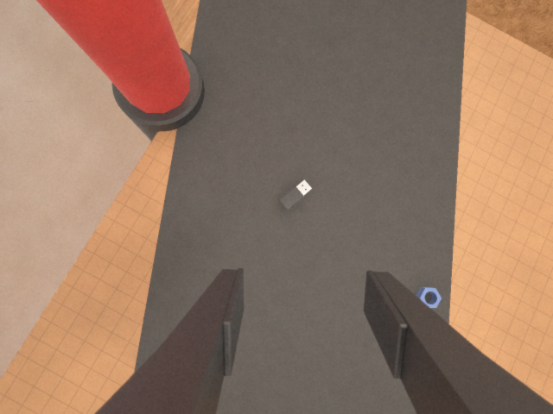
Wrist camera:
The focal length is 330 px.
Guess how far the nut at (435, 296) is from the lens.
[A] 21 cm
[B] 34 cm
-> [B]
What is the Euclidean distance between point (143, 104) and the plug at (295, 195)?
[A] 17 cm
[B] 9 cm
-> [A]
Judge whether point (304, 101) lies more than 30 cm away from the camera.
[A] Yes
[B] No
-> [A]
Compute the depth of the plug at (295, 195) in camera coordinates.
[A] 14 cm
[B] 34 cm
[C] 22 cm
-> [B]
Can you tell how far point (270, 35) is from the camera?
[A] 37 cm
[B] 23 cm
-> [A]
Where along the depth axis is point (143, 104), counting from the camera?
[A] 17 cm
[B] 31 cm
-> [B]
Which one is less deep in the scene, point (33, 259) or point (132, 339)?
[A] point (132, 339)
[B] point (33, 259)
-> [A]
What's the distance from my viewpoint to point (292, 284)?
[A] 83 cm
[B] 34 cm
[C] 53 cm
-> [B]
